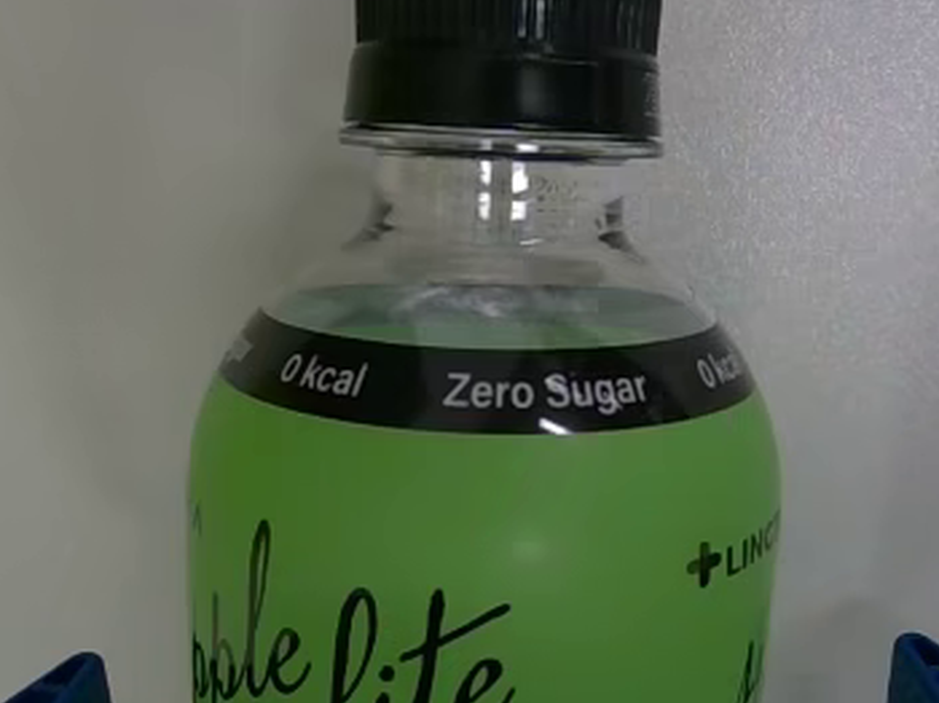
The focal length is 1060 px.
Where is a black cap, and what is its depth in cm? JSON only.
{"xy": [532, 14], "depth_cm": 9.3}
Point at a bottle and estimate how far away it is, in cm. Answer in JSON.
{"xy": [484, 570], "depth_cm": 8.6}
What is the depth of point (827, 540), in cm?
14.6
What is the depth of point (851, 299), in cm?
13.9
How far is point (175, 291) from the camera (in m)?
0.148
